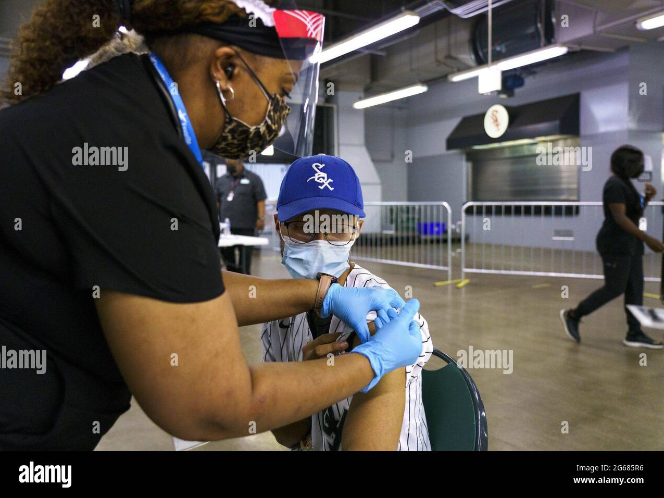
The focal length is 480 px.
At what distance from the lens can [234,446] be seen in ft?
8.63

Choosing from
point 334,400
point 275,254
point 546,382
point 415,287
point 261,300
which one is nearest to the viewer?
point 334,400

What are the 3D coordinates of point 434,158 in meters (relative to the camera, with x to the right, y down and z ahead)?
(3.26, -2.87, 15.17)

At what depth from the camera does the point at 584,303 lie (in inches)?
169

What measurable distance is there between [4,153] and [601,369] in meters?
4.07

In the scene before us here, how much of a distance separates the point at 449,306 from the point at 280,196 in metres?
4.69

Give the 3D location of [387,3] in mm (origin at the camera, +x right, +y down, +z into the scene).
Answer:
(981, -4357, 8487)

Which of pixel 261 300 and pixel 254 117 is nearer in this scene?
pixel 254 117

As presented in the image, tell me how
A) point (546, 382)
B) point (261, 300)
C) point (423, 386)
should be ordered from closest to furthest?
point (261, 300), point (423, 386), point (546, 382)

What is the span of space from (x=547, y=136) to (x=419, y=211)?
5639mm

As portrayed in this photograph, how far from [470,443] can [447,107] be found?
47.5ft

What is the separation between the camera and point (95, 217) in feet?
1.99

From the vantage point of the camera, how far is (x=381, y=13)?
8729 mm

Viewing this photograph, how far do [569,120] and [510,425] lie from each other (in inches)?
387

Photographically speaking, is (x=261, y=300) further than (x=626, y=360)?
No

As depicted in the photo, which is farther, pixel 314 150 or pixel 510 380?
pixel 314 150

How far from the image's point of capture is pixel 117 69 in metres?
0.71

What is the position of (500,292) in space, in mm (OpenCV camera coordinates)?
(2330, 601, 6594)

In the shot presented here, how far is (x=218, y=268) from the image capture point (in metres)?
0.70

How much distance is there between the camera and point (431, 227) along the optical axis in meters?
14.4

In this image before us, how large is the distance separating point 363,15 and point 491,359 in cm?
733

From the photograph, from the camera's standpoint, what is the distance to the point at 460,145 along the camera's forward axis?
13288mm

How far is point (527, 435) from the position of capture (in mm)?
2685
